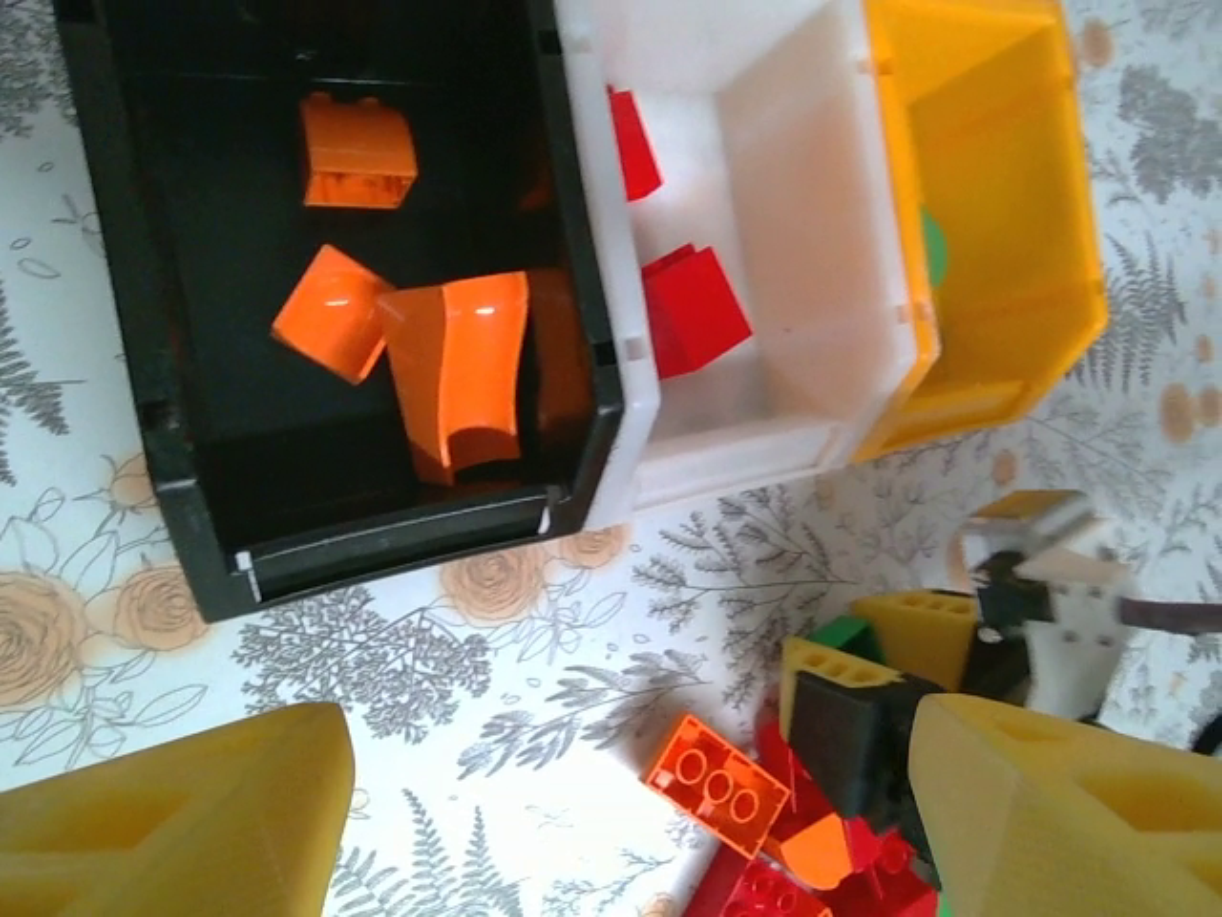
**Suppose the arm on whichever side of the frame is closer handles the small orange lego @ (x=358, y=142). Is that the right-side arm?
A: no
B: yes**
A: no

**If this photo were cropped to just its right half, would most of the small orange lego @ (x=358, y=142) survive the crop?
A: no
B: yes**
A: no

